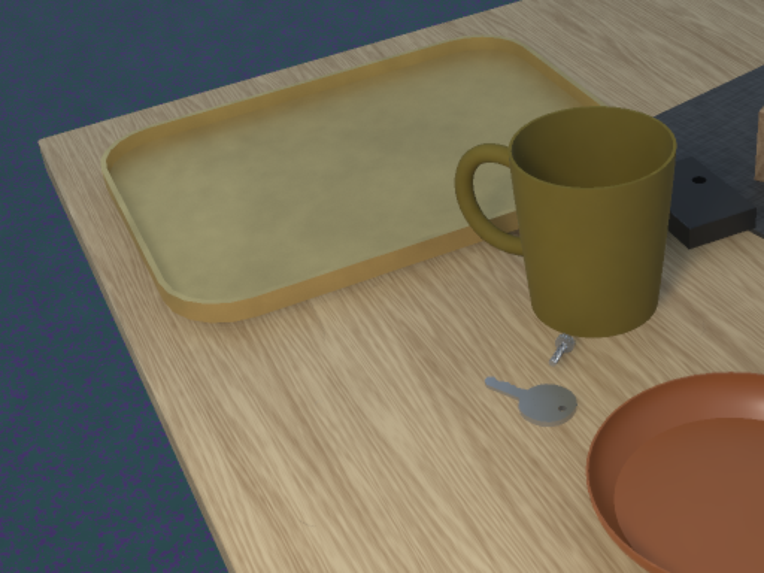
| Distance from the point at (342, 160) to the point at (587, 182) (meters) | 0.19 |
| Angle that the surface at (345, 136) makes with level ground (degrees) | 0 |
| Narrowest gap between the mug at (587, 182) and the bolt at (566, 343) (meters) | 0.01 |
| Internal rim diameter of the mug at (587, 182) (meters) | 0.08 |
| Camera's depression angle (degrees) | 35 |
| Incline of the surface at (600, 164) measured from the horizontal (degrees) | 86 |
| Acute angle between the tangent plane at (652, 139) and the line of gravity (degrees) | 3 |
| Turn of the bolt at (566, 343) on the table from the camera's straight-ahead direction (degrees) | 33 |
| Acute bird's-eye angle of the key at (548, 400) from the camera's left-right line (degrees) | 19 |
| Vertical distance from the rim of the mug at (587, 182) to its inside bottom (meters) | 0.09 |
